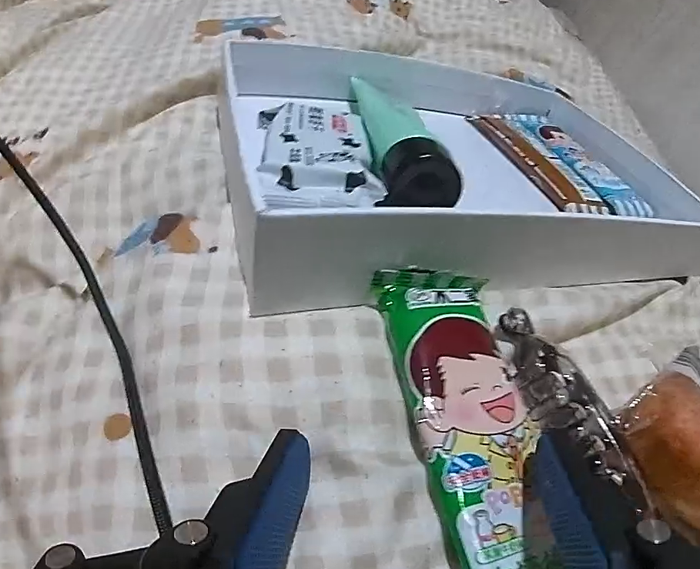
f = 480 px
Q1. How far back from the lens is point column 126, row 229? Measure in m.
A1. 0.204

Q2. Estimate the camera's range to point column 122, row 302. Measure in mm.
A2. 154

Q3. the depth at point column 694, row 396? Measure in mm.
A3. 124

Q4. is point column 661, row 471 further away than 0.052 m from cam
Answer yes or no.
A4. Yes

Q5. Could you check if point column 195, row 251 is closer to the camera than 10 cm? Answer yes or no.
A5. No

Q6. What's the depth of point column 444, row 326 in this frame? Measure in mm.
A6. 136

